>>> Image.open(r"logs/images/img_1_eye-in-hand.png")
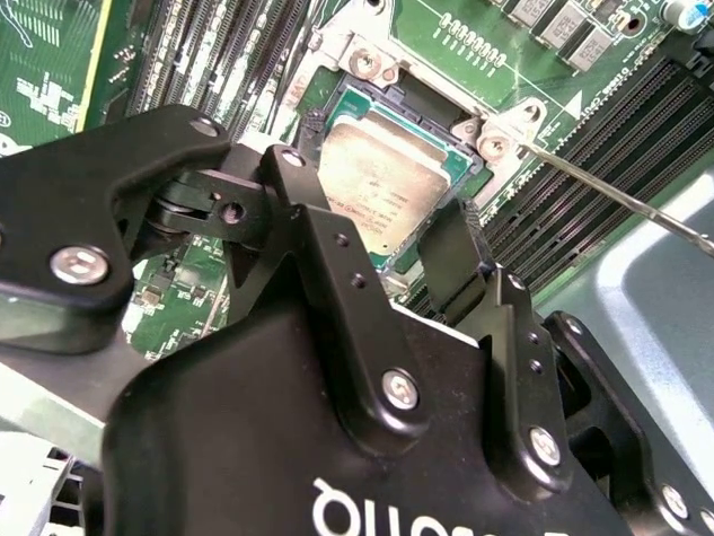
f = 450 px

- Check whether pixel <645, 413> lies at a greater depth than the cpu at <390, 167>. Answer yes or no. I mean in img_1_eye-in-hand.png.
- no
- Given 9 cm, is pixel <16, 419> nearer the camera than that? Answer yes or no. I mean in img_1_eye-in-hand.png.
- yes
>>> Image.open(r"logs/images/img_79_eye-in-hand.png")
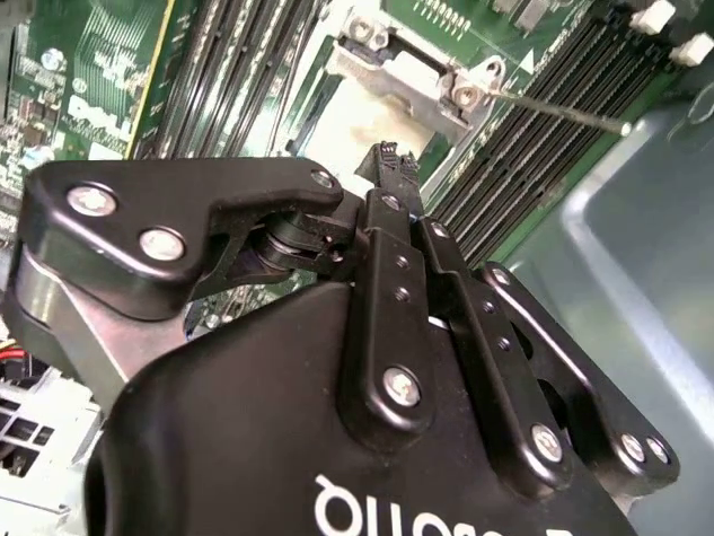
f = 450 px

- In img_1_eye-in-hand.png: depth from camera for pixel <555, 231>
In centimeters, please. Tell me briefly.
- I'd say 16.0 cm.
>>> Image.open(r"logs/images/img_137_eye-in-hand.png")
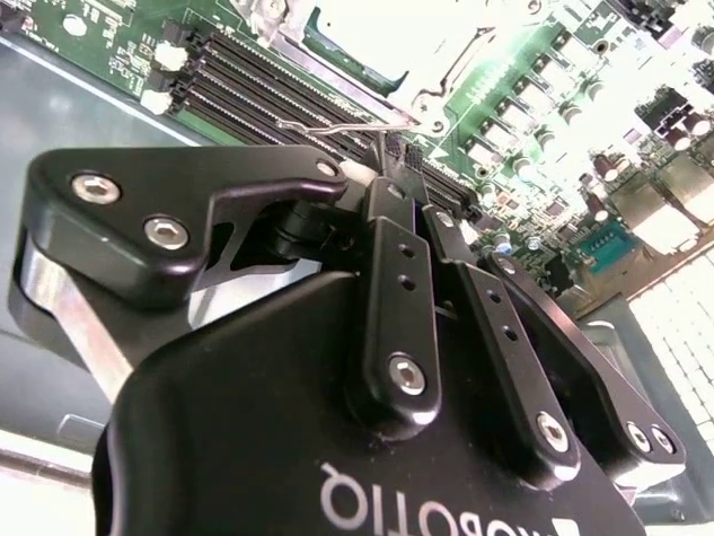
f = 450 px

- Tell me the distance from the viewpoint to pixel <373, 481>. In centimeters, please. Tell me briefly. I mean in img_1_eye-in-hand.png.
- It's about 6.2 cm away.
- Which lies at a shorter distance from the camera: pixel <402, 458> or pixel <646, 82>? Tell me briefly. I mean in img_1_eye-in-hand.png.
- Pixel <402, 458> sits closer.
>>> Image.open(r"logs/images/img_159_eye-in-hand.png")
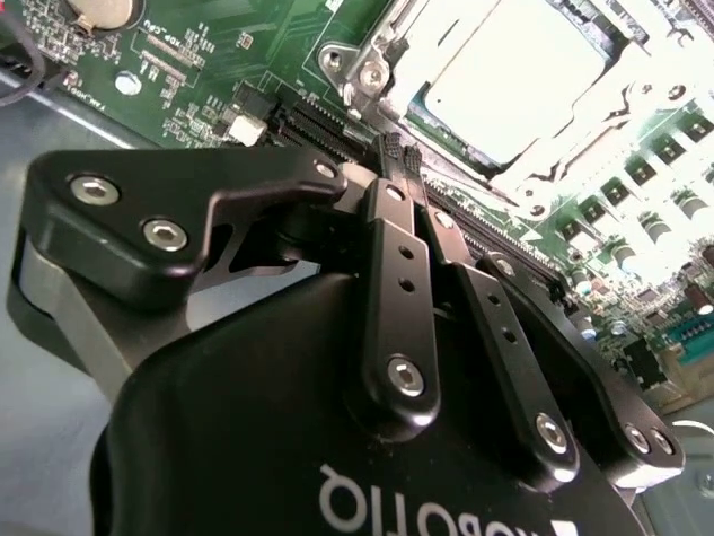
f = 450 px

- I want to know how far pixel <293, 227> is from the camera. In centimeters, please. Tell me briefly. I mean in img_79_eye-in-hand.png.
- It's about 11.4 cm away.
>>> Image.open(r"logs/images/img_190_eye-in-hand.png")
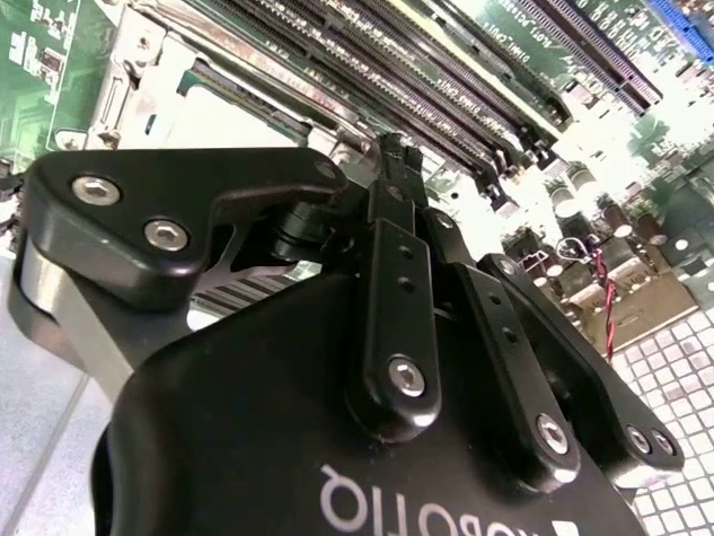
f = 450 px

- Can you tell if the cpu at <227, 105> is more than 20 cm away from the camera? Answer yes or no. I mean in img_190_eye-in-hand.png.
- no
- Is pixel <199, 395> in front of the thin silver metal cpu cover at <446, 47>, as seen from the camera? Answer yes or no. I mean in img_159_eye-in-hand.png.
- yes
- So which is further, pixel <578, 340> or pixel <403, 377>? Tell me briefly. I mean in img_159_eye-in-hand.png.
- It's pixel <578, 340>.
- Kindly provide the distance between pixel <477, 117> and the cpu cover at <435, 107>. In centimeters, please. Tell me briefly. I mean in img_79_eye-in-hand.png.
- My estimate is 1.9 cm.
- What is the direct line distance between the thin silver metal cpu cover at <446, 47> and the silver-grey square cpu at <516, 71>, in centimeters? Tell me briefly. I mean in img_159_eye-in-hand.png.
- My estimate is 2.2 cm.
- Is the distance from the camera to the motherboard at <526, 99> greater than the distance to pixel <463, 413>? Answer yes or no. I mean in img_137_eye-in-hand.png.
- yes
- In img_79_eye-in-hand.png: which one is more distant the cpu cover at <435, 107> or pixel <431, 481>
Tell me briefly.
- The cpu cover at <435, 107> is farther.
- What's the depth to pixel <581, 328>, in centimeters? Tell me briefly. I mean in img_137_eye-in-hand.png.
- Estimated at 22.2 cm.
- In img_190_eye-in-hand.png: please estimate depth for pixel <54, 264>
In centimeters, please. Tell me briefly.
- That's 7.4 cm.
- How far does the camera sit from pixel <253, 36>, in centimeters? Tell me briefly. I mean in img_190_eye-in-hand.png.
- 12.9 cm, roughly.
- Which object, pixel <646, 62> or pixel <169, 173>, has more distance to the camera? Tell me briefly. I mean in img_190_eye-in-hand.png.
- Pixel <646, 62> is further.
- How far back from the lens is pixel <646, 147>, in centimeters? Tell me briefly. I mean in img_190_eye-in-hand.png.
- About 15.5 cm.
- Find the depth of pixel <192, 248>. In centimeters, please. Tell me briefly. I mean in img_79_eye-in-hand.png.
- Depth: 7.6 cm.
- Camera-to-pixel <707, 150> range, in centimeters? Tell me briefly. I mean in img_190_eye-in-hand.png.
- Approximately 15.5 cm.
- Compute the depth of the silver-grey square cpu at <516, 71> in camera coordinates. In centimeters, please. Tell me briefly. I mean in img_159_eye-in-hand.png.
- 13.2 cm from the camera.
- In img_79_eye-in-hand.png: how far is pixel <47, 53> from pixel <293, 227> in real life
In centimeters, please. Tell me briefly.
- Roughly 13.5 cm in a straight line.
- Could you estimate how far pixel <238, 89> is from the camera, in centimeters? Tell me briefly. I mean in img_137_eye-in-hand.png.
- Maybe 18.6 cm.
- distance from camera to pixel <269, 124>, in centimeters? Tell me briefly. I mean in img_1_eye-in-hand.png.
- Looks like 13.6 cm.
